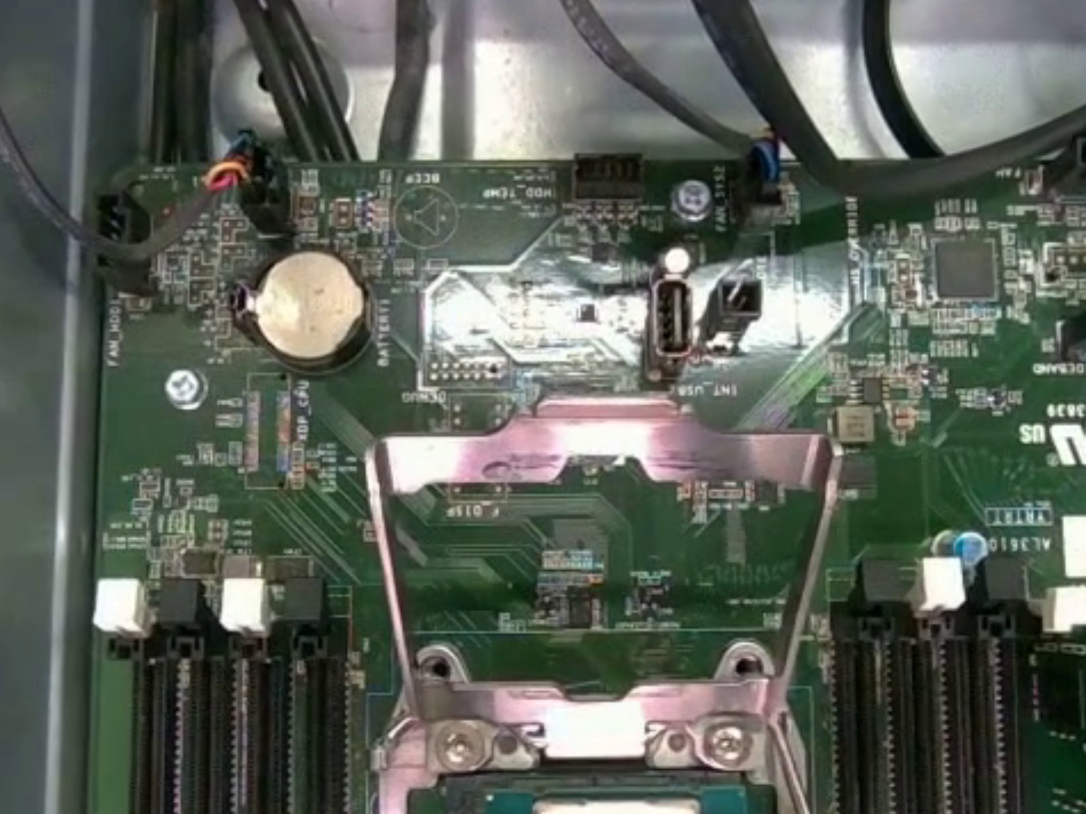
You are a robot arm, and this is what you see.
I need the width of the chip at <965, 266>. around 0.5 in
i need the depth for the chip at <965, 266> around 6.7 in
